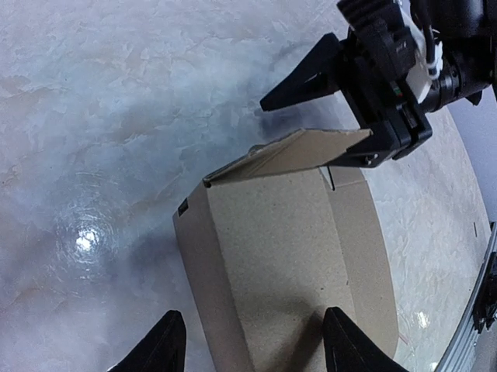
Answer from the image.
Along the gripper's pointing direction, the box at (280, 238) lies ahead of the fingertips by 0.015 metres.
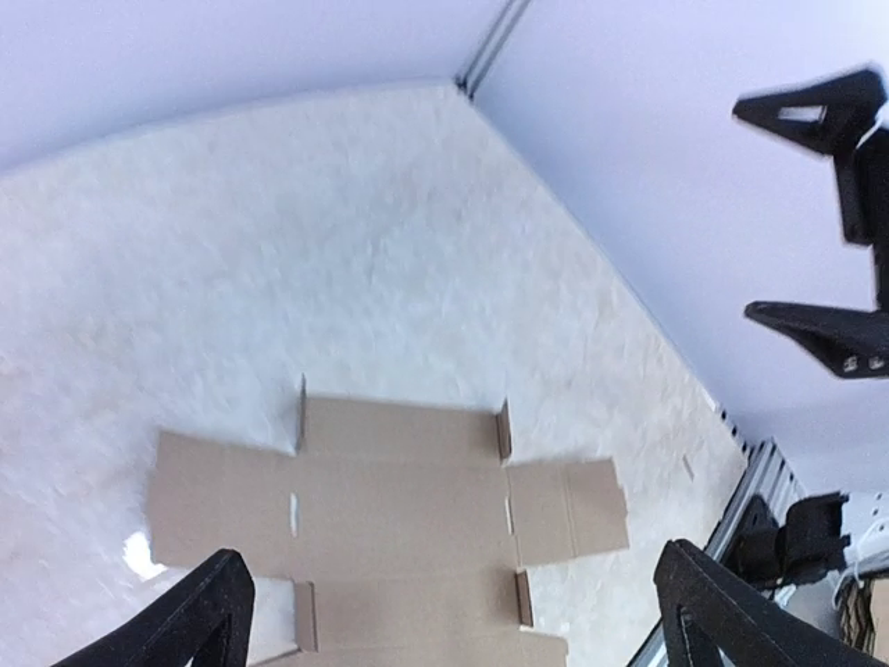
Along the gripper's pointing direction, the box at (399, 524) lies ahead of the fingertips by 0.190 metres.
